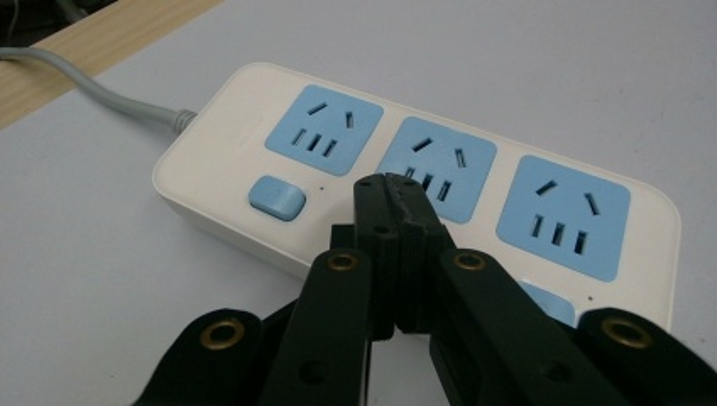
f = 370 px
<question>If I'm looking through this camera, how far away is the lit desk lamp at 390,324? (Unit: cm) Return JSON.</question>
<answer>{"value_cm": null}</answer>
